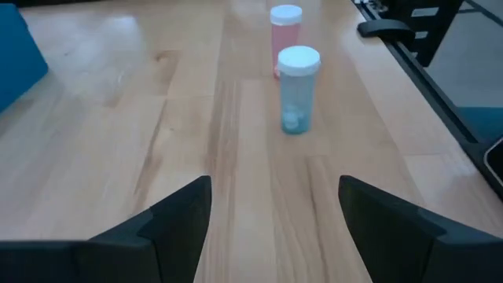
If objects were handed over in order from the top of the image to the bottom, which of the pink translucent bottle at pixel (x=285, y=12) or the white cap at pixel (x=299, y=62) would be handed over first?
the pink translucent bottle
If a waterline drawn on the image rose steadily from its bottom edge, which of the pink translucent bottle at pixel (x=285, y=12) or the white cap at pixel (x=299, y=62) would it reach last?
the pink translucent bottle
